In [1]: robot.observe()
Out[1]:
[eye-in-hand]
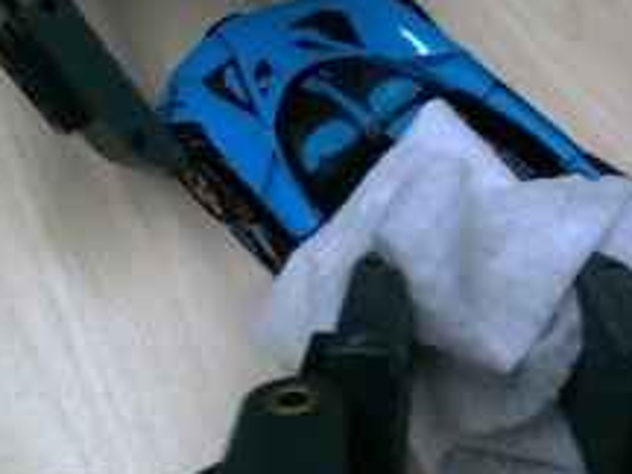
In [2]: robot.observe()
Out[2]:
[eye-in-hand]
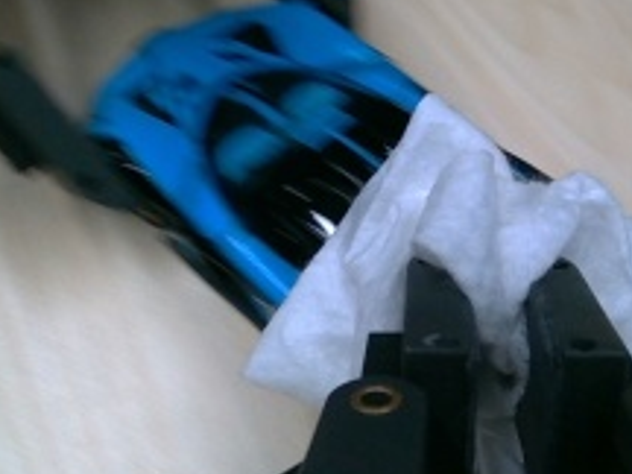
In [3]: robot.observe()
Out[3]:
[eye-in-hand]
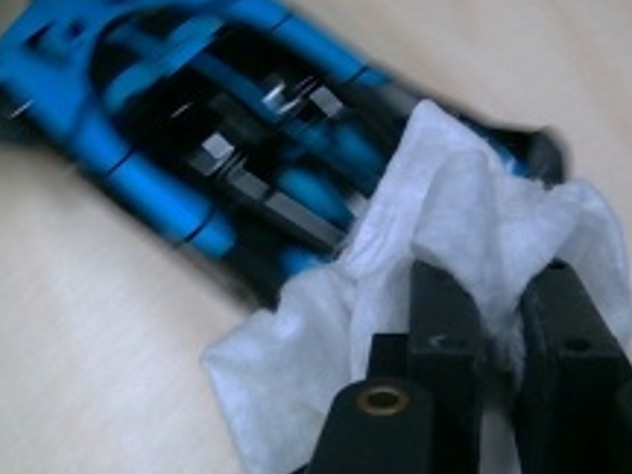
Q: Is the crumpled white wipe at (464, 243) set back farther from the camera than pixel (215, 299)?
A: no
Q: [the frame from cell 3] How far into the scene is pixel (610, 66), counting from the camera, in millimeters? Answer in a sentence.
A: The camera is 176 mm from pixel (610, 66).
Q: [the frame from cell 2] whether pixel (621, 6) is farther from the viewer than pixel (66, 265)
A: yes
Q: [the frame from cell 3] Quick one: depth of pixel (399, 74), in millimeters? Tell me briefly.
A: Somewhere near 182 mm.
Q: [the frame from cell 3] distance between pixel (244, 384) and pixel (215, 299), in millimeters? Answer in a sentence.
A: They're about 60 mm apart.
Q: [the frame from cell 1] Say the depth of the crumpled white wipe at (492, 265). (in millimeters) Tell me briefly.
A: Approximately 85 mm.
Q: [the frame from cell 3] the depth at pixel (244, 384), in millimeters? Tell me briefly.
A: Roughly 101 mm.
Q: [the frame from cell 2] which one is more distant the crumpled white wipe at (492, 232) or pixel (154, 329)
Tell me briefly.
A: Pixel (154, 329), I'd say.
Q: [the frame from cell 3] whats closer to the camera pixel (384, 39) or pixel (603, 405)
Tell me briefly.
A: Pixel (603, 405), it seems.
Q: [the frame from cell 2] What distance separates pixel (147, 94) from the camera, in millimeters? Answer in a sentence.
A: It's 151 mm away.
